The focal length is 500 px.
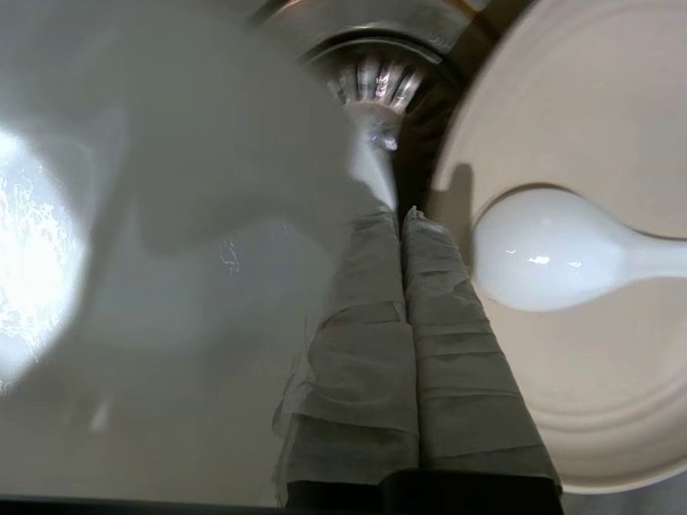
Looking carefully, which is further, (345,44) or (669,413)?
(669,413)

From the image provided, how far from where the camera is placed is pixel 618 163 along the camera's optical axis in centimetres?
19.3

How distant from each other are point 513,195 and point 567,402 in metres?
0.094

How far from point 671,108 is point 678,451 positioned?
14.6cm

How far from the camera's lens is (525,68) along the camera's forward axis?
0.166 m

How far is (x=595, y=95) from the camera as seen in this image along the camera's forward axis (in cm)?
18.0

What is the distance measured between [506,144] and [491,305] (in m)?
0.061

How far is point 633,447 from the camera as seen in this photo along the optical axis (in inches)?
8.38

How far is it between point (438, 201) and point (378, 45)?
53mm

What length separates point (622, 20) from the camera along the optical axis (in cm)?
17.0

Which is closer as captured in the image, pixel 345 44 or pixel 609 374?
pixel 345 44

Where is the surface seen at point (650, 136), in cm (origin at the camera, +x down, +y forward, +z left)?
(-4.7, 19.3, -12.0)

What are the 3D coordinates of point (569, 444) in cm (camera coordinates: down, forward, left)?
(7.8, 20.7, -9.5)

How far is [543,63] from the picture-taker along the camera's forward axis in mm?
169

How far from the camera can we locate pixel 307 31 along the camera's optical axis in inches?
5.96

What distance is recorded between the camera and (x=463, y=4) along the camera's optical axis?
0.160 meters

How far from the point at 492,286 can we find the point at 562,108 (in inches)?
2.72

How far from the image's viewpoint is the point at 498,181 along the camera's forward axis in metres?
0.181

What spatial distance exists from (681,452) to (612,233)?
0.345 ft

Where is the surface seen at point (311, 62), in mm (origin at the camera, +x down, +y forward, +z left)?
(-61, 156, 10)

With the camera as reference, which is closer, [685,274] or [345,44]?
[345,44]
